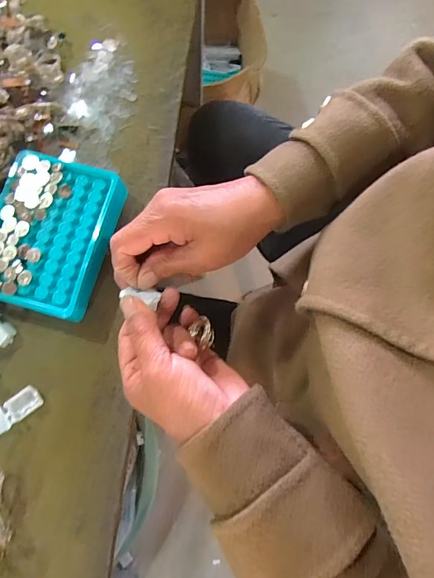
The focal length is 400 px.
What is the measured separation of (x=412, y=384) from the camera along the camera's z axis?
0.211m

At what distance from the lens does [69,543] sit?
0.323 meters

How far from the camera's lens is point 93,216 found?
33.6 centimetres

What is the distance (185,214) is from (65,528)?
0.855 ft

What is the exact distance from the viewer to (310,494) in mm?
256

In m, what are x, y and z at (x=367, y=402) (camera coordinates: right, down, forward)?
(0.074, 0.055, 0.211)

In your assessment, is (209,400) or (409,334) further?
(209,400)

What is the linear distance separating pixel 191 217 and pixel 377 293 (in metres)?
0.126

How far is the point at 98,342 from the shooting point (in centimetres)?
35.0

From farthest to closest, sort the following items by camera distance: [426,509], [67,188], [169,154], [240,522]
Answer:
[169,154], [67,188], [240,522], [426,509]

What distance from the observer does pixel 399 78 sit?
29.3cm

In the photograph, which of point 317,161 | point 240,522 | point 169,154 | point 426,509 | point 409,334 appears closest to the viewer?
point 426,509

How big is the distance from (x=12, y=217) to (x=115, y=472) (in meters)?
0.224

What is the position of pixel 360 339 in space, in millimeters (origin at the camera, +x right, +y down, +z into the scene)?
(79, 27, 233)

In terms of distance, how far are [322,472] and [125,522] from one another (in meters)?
0.681

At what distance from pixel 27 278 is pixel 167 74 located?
245mm

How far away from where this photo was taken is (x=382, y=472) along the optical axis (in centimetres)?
19.0

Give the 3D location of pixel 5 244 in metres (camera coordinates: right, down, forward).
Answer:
(-0.176, -0.037, 0.321)

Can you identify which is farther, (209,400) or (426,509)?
(209,400)

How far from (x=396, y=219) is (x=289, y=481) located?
0.173m

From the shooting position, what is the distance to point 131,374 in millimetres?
298

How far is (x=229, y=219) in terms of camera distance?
0.279 m

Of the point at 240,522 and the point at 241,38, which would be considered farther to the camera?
the point at 241,38
